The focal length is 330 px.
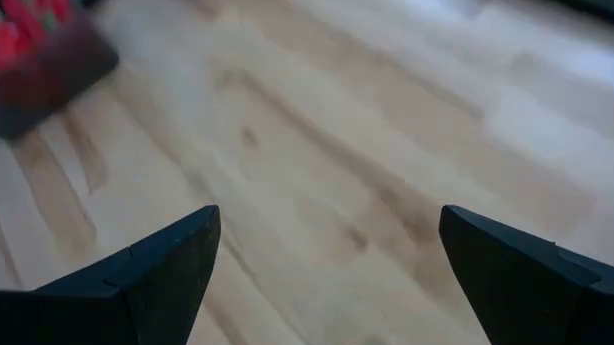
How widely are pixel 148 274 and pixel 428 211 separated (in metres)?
0.225

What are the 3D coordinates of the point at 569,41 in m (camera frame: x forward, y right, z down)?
(0.276, 0.226, -0.113)

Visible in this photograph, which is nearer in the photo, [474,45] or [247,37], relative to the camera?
[474,45]

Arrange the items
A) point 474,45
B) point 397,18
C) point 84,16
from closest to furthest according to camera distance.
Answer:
1. point 474,45
2. point 397,18
3. point 84,16

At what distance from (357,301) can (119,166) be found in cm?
27.9

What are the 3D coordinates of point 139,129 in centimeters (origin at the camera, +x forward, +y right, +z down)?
(36.0, -18.6, -4.8)

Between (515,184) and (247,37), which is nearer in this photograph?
(515,184)

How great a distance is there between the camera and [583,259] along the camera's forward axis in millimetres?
69

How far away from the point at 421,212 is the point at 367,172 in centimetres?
5.4

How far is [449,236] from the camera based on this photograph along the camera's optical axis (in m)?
0.103

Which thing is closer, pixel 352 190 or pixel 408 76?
pixel 352 190

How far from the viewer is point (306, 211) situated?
0.277 meters

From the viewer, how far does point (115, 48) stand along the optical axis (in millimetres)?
425

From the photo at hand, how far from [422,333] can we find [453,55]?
0.238 meters

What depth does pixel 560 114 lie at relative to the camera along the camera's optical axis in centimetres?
25.6

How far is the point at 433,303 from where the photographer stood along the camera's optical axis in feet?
0.749

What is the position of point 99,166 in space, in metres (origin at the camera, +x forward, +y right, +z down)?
(0.353, -0.226, -0.007)

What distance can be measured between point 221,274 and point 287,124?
0.148m

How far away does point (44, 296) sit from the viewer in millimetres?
44

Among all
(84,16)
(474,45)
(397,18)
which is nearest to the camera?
(474,45)

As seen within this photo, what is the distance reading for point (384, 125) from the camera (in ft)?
0.949

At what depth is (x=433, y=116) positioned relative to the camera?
281mm

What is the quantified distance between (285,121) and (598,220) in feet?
0.835
